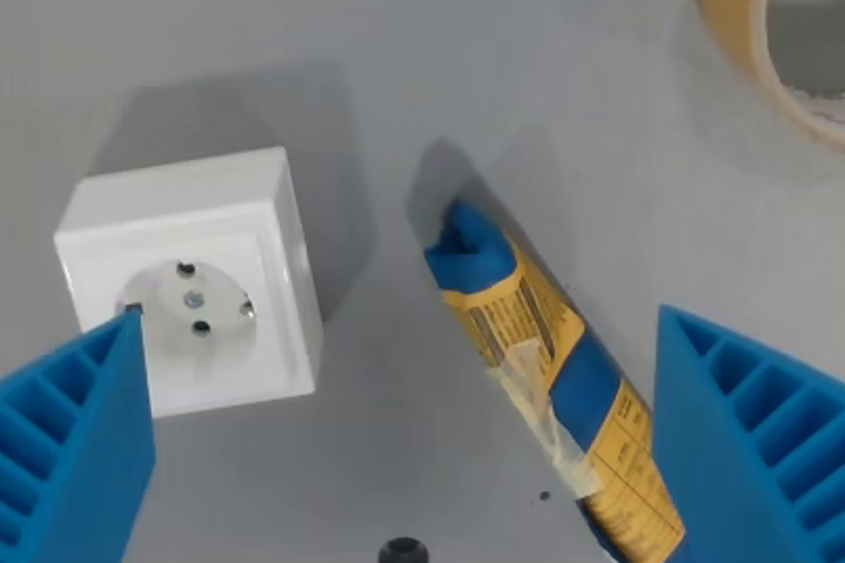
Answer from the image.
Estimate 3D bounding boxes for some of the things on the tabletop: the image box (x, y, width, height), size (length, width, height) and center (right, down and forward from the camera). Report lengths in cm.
1. white power socket: [55, 147, 267, 269]; [6.3, 6.0, 4.9]; [-6.4, -0.2, 37.0] cm

